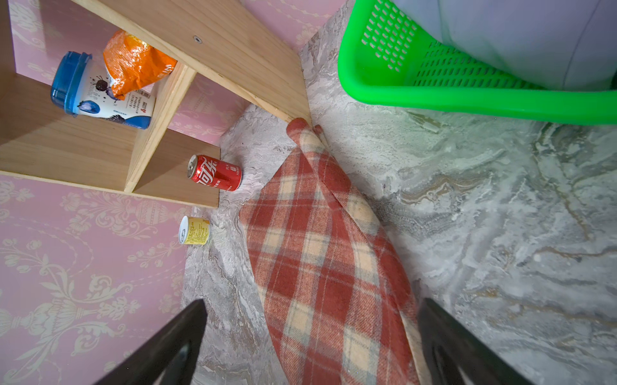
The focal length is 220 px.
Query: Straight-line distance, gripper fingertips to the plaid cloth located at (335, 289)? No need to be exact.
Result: Something like 20 centimeters.
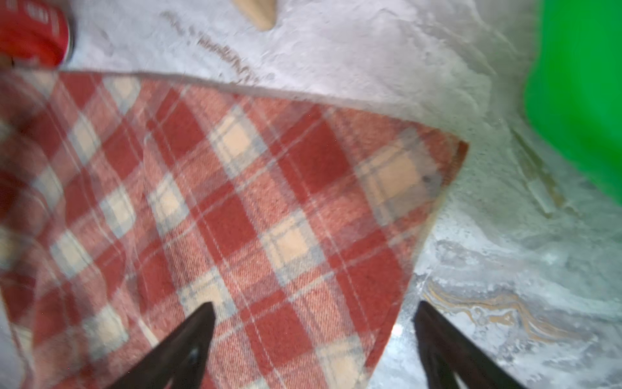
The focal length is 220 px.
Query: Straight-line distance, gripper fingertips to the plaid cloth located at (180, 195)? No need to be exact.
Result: Something like 18 centimeters.
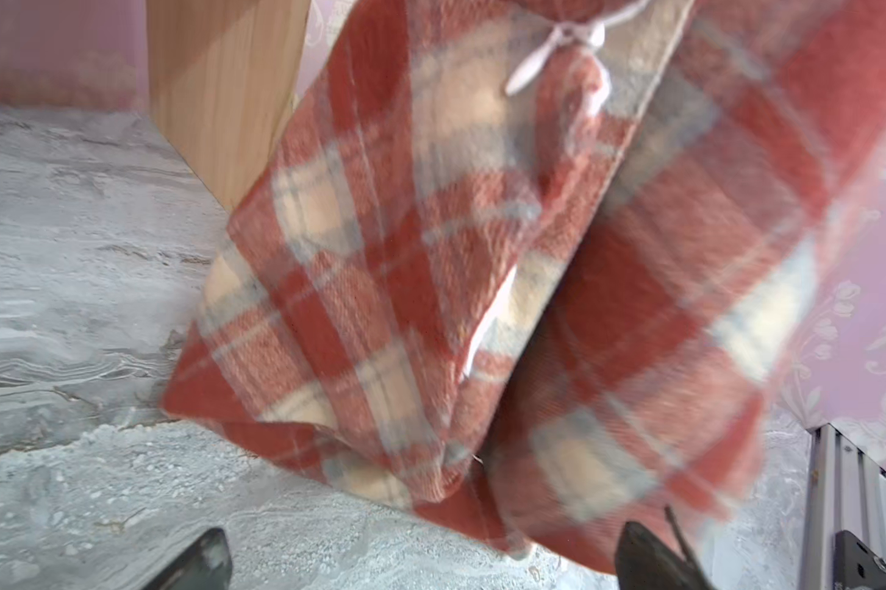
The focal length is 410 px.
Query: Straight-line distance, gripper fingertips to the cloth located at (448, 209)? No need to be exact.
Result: Something like 9 centimeters.
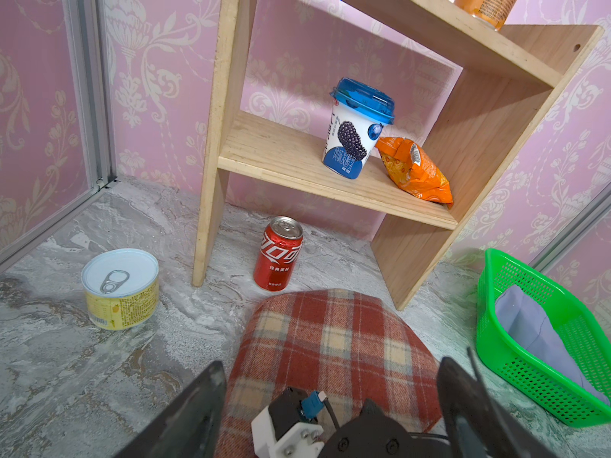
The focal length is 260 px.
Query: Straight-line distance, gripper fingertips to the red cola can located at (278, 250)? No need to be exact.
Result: Something like 32 centimeters.
